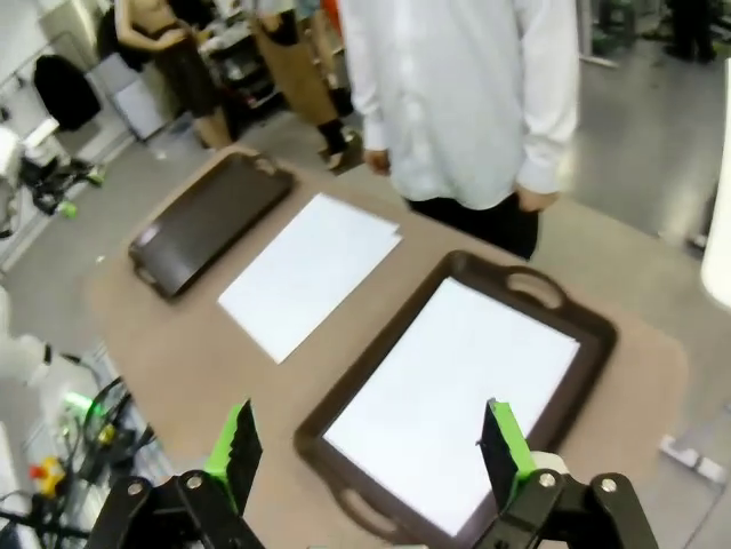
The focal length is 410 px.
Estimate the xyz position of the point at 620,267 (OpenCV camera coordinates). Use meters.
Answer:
(0.995, -0.073, 1.415)

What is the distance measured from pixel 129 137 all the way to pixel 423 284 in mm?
4156

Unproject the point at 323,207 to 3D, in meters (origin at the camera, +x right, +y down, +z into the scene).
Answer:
(-0.089, -0.156, 0.815)

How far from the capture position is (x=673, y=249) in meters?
1.372

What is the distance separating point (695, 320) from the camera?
117.3 centimetres

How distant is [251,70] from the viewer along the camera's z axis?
2.703 m

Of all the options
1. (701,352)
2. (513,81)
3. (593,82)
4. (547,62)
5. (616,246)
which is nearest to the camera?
(547,62)

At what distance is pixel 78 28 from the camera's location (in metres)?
2.501

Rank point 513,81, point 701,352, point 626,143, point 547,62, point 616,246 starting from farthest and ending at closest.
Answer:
point 626,143 > point 616,246 > point 701,352 > point 513,81 > point 547,62

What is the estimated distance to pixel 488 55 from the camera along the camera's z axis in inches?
22.96

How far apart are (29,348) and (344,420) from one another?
0.746m

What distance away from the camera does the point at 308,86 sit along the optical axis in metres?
1.938

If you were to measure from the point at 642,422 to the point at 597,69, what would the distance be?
2.759 m

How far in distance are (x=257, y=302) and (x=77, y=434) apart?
603 millimetres

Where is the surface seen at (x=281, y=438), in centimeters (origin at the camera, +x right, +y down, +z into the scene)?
(-12.4, 21.8, 55.5)

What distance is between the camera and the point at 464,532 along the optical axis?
0.419 meters

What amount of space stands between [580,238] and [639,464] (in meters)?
1.330

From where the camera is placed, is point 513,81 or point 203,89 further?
point 203,89

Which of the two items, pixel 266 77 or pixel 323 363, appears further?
pixel 266 77

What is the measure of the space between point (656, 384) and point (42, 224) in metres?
4.672

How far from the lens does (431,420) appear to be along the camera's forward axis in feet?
1.693

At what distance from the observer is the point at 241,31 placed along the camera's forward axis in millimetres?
2451

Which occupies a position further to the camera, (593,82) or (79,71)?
(79,71)
